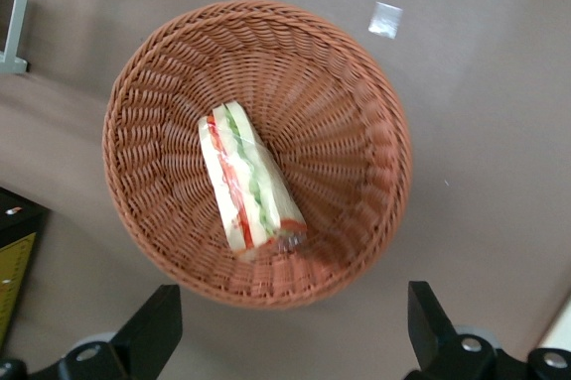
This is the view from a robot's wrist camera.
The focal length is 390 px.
**Please indicate whether the basket at pixel (338, 82) is to the right or left of the gripper jaws in the image.**
right

**Compared to the basket at pixel (338, 82), does the sandwich lie to the left or the right in this wrist-camera image?**
left

**To put the basket at pixel (338, 82) at the sandwich, which way in the frame must it move? Answer with up or down.**
down

